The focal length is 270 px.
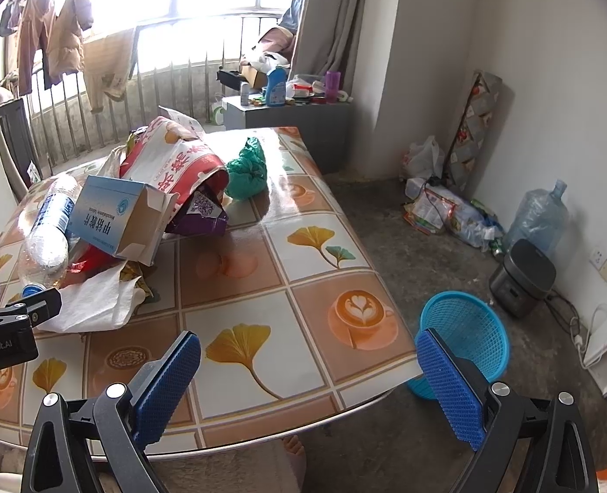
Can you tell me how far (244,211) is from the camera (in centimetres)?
35.5

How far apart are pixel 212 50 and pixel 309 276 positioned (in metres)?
2.411

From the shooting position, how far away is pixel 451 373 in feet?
0.250

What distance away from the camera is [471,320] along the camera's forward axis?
0.610m

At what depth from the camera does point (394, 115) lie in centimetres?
123.2

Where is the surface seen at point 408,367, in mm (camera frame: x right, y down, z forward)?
(93, 107, 206)

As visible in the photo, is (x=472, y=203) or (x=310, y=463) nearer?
(x=310, y=463)

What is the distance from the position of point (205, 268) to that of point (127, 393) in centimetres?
22.1

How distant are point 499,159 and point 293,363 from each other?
5.163ft

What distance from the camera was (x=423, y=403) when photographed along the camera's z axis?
59.8 cm

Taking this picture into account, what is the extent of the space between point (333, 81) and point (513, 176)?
1083 mm

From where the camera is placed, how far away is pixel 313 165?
49.7cm

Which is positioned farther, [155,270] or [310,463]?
[310,463]

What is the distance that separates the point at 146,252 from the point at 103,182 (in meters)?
0.090

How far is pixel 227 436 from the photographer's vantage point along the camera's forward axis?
15.6cm

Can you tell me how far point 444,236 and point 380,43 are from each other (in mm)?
1016

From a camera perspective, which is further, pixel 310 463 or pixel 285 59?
pixel 285 59

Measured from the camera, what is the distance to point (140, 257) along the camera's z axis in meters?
0.210

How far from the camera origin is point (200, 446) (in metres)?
0.147

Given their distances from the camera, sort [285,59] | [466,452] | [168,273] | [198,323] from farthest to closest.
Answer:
1. [285,59]
2. [466,452]
3. [168,273]
4. [198,323]

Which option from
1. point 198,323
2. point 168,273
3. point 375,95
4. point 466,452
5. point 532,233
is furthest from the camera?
point 375,95

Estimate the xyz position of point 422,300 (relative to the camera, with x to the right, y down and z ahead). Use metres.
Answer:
(0.420, 0.189, 0.867)

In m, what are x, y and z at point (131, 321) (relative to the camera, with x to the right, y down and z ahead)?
(-0.171, 0.071, 0.218)
